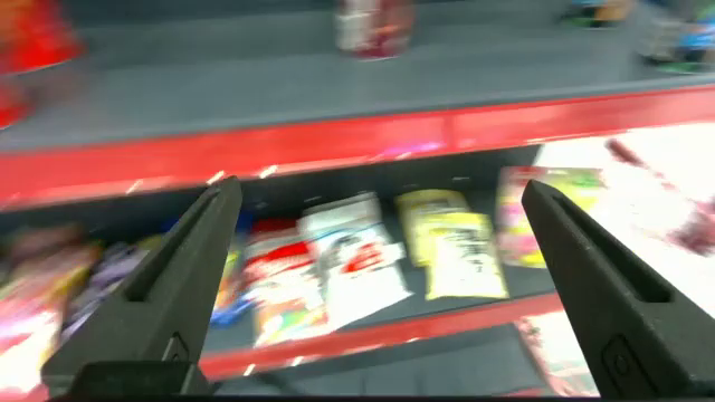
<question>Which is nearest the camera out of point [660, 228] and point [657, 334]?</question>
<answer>point [657, 334]</answer>
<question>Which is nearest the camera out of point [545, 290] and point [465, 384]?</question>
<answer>point [545, 290]</answer>
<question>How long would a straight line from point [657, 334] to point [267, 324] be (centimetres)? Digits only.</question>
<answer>60.4</answer>
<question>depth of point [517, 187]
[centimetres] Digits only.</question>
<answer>63.1</answer>
